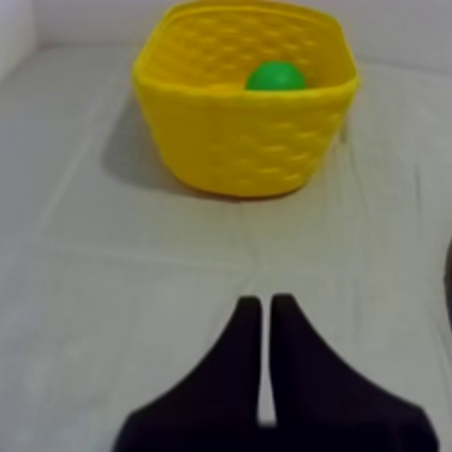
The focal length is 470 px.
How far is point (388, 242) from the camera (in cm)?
40.4
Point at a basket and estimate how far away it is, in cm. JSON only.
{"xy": [244, 140], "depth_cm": 36.8}
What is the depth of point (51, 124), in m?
0.525
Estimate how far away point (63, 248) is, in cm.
38.1
